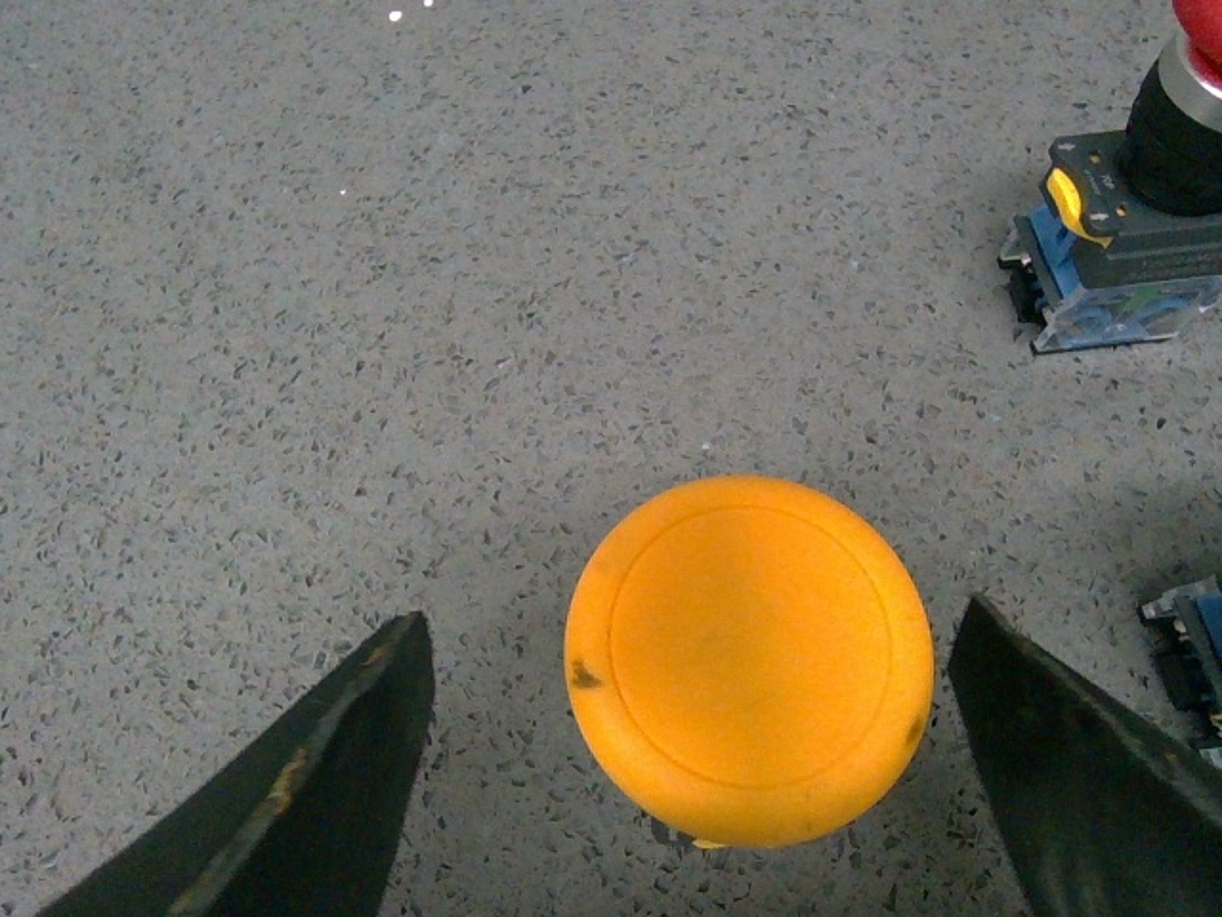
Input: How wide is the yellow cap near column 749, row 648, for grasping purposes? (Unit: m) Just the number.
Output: 0.04
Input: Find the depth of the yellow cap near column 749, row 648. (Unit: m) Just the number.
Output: 0.08
